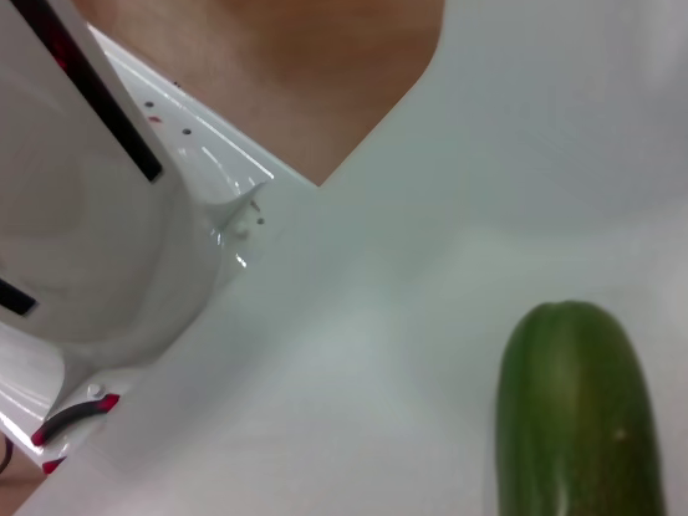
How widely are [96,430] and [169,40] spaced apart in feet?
3.329

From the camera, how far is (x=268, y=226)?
78.5 cm

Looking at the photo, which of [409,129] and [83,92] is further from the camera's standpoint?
[83,92]

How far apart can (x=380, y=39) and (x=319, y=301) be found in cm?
96.3

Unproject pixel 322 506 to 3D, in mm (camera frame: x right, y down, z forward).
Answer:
(-6, 75, 229)

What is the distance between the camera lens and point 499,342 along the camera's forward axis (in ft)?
0.795

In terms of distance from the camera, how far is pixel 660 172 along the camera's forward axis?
0.847 ft

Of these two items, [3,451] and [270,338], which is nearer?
[270,338]

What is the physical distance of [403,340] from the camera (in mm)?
244

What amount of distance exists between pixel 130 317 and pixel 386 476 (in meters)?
0.519

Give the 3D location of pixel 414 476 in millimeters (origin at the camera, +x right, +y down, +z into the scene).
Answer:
(22, 67, 230)

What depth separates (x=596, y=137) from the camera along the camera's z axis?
263mm

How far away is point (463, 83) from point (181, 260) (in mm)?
491

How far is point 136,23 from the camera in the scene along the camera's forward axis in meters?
1.170

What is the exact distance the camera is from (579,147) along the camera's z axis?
0.262m

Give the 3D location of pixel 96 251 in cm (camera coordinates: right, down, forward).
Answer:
(-20.4, -0.5, 63.4)

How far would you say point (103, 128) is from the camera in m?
0.564

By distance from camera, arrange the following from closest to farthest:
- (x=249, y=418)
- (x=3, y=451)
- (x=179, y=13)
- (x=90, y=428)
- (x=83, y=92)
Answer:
(x=249, y=418), (x=83, y=92), (x=90, y=428), (x=3, y=451), (x=179, y=13)

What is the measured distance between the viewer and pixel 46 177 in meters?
0.558

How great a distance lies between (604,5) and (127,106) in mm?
389

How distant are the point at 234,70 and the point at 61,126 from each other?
63.3 centimetres

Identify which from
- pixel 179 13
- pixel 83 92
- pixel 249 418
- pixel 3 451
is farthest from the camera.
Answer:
pixel 179 13
